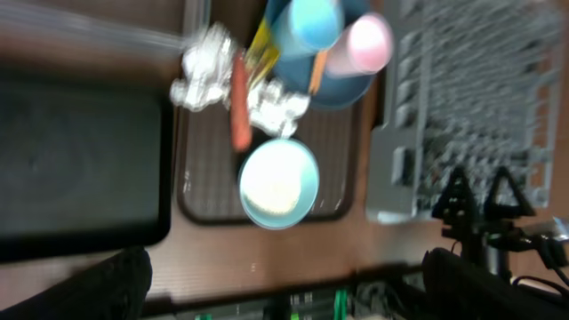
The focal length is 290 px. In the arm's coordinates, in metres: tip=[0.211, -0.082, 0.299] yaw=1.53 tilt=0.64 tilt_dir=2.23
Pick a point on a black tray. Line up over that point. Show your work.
Black tray: pixel (85, 130)
Where the gripper would land: (164, 173)
Error right in the picture ≈ -0.082 m
Error up in the picture ≈ 0.052 m
Picture right, in the arm's axes = (cos(yaw), sin(yaw)) = (cos(1.53), sin(1.53)) = (0.041, 0.999)
Picture up, in the arm's axes = (-sin(yaw), cos(yaw)) = (-0.999, 0.041)
Move = error right × picture right + error up × picture up = -0.082 × (0.041, 0.999) + 0.052 × (-0.999, 0.041) = (-0.055, -0.080) m
Goal = tip + move = (0.211, -0.082) + (-0.055, -0.080) = (0.156, -0.162) m
Length of the move = √((-0.055)² + (-0.080)²) = 0.097 m
Already lined up (within 0.02 m)? 0.097 ≥ 0.02, so no
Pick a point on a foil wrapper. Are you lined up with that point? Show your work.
Foil wrapper: pixel (277, 107)
Where the gripper would land: (164, 173)
Error right in the picture ≈ 0.144 m
Error up in the picture ≈ 0.090 m
Picture right, in the arm's axes = (cos(yaw), sin(yaw)) = (cos(1.53), sin(1.53)) = (0.041, 0.999)
Picture up, in the arm's axes = (-sin(yaw), cos(yaw)) = (-0.999, 0.041)
Move = error right × picture right + error up × picture up = 0.144 × (0.041, 0.999) + 0.090 × (-0.999, 0.041) = (-0.084, 0.148) m
Goal = tip + move = (0.211, -0.082) + (-0.084, 0.148) = (0.127, 0.066) m
Length of the move = √((-0.084)² + 0.148²) = 0.170 m
Lined up (within 0.02 m)? 0.170 ≥ 0.02, so no
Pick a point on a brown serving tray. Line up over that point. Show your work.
Brown serving tray: pixel (208, 163)
Where the gripper would land: (164, 173)
Error right in the picture ≈ 0.056 m
Error up in the picture ≈ 0.011 m
Picture right, in the arm's axes = (cos(yaw), sin(yaw)) = (cos(1.53), sin(1.53)) = (0.041, 0.999)
Picture up, in the arm's axes = (-sin(yaw), cos(yaw)) = (-0.999, 0.041)
Move = error right × picture right + error up × picture up = 0.056 × (0.041, 0.999) + 0.011 × (-0.999, 0.041) = (-0.009, 0.056) m
Goal = tip + move = (0.211, -0.082) + (-0.009, 0.056) = (0.202, -0.026) m
Length of the move = √((-0.009)² + 0.056²) = 0.057 m
Already lined up (within 0.02 m)? 0.057 ≥ 0.02, so no
